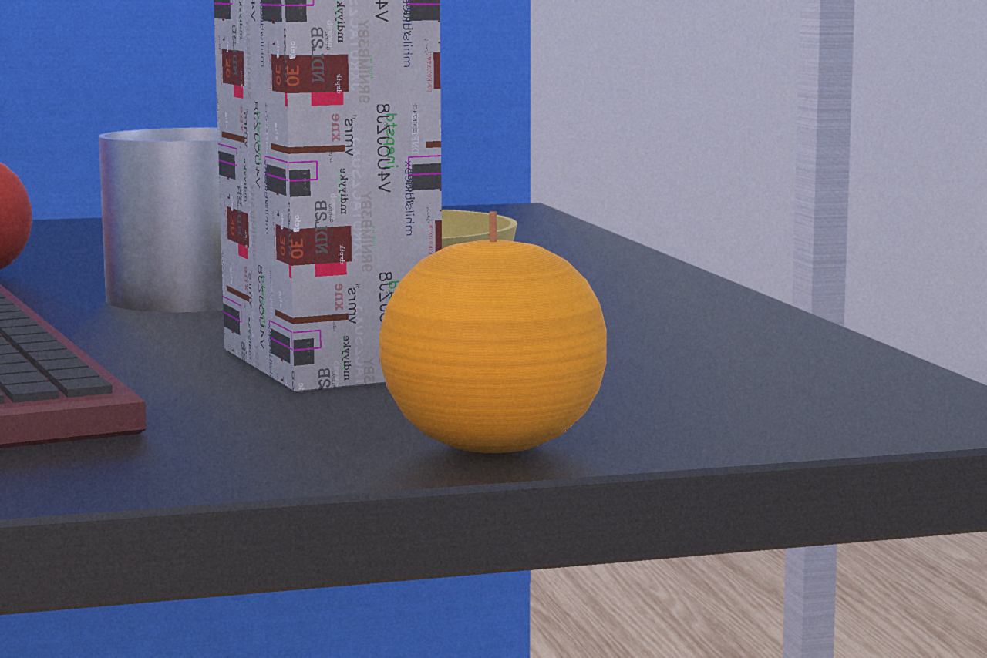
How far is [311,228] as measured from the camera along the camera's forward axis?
713 mm

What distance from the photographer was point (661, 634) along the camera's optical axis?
2.626 meters

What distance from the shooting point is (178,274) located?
897mm

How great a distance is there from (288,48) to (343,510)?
206 millimetres

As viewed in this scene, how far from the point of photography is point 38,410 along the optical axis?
639 millimetres

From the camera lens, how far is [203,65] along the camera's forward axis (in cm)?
133.7

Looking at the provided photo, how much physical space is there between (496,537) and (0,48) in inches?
32.81

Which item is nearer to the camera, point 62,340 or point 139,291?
point 62,340

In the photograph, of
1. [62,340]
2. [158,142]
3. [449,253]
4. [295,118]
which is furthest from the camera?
[158,142]

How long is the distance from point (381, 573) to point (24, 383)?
0.545 ft

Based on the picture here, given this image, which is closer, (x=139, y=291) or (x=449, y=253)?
(x=449, y=253)

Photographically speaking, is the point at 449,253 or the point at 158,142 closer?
the point at 449,253

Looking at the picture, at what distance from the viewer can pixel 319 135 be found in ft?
2.323

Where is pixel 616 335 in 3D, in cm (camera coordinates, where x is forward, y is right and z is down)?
(83.7, 5.6, 0.3)

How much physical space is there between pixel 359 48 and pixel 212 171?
0.203m

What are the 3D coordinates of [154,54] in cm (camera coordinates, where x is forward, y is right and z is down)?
(132.7, -24.5, -19.8)

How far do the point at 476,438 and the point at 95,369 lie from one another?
174 mm

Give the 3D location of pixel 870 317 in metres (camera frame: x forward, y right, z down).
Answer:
(4.204, 0.863, -0.026)

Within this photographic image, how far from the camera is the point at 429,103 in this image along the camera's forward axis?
2.380 feet

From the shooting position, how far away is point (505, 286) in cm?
59.6

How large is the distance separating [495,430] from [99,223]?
0.699 meters

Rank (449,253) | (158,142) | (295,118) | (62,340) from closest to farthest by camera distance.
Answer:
(449,253) → (295,118) → (62,340) → (158,142)

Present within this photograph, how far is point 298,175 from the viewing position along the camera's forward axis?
0.707 m
